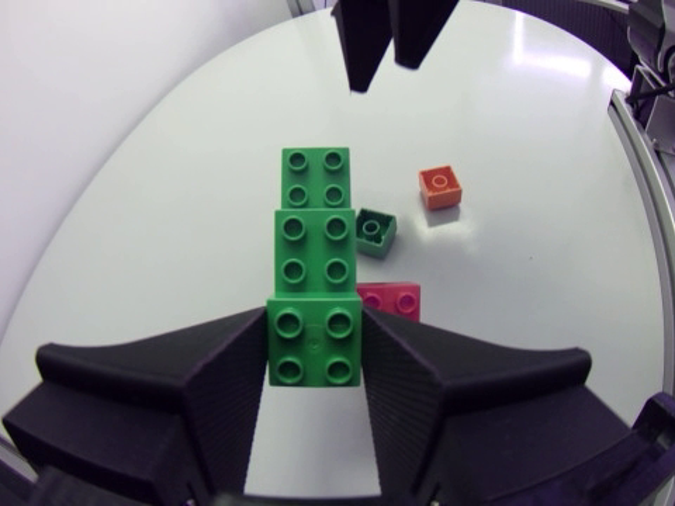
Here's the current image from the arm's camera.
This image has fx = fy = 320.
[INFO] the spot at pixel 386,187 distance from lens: 12 inches.
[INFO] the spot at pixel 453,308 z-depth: 9 inches.
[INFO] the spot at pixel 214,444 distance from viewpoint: 2 inches.
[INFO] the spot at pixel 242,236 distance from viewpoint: 12 inches.
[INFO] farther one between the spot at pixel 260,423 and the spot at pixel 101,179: The spot at pixel 101,179.
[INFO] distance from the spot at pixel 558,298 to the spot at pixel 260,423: 10 inches.
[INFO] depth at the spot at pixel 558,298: 8 inches.
